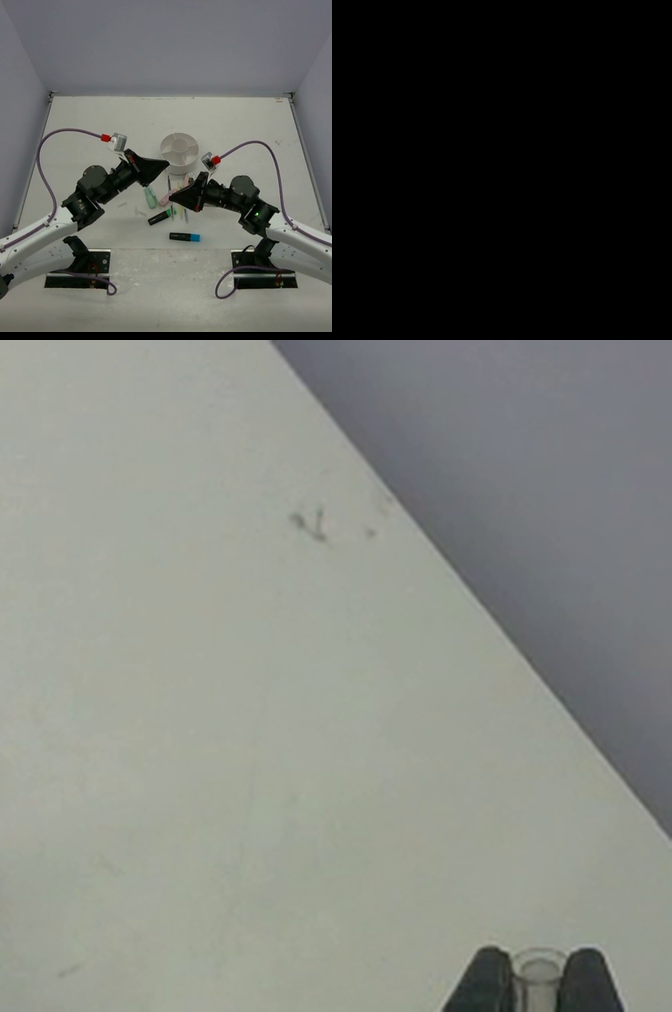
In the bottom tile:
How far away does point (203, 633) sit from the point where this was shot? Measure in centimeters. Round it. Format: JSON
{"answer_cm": 63}

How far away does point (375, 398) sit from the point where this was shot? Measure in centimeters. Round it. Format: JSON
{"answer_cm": 87}

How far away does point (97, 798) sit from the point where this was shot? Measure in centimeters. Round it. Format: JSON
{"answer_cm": 52}

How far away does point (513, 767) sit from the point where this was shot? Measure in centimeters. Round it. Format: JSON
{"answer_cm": 70}

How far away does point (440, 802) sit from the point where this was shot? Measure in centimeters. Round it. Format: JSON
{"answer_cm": 64}

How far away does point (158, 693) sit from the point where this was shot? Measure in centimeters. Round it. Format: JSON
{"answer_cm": 58}

